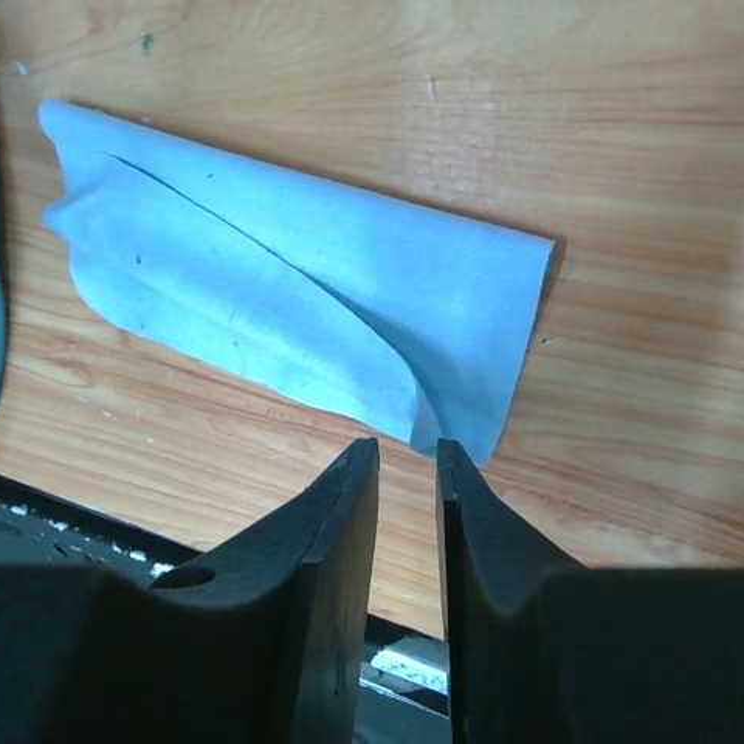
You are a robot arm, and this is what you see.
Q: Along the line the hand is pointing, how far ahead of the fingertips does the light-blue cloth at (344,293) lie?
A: The light-blue cloth at (344,293) is 37 mm ahead.
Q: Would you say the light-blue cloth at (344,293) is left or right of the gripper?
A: Pretty sure it's left.
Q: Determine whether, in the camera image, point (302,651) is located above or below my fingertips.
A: In the camera image, point (302,651) is below the fingertips.
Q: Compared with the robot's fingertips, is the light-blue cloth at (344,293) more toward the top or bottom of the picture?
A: The light-blue cloth at (344,293) is closer to the top edge than the robot's fingertips.
